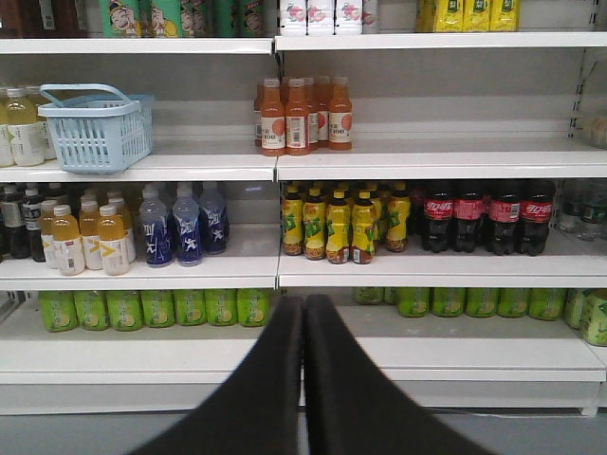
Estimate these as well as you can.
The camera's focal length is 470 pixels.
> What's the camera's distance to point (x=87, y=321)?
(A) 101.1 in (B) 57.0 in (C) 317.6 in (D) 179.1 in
B
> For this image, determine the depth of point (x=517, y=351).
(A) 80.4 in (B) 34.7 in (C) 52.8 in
C
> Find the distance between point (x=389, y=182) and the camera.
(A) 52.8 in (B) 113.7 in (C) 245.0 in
A
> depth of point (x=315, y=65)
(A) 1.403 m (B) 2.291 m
A
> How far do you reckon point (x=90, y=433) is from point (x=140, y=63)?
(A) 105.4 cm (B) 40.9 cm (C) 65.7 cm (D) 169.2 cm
A
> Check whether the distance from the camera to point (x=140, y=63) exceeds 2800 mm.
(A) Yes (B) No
B
